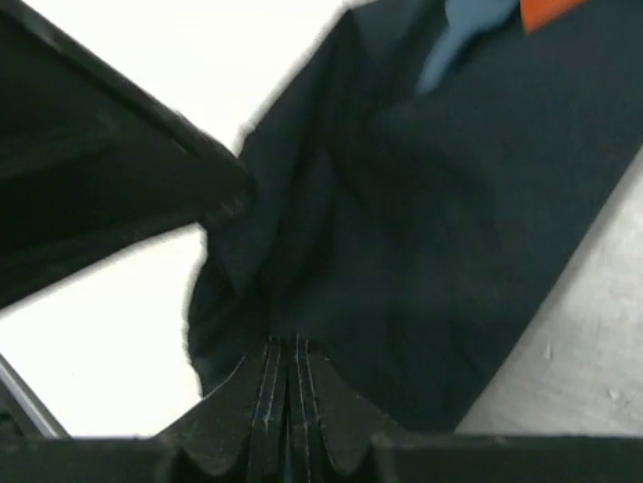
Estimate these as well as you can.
Taking point (554, 141) as the reference, how far behind it is point (236, 33) in depth?
[a] 0.314 meters [b] 0.539 meters [c] 0.183 meters [d] 0.107 meters
Answer:
[d]
Taking point (250, 421) as the reference, how far behind it is point (225, 44) in depth?
[a] 0.269 meters [b] 0.102 meters [c] 0.166 meters
Answer:
[c]
Taking point (511, 221) as the reference, how far behind it is point (283, 186) in depth?
[a] 0.024 meters [b] 0.012 meters
Answer:
[a]
Need depth of point (458, 198) from the camera.
[a] 0.291 meters [b] 0.151 meters [c] 0.078 meters [d] 0.561 meters
Answer:
[b]
how far between point (236, 33) and point (554, 141)
[a] 0.158 meters [b] 0.038 meters [c] 0.077 meters
Answer:
[a]
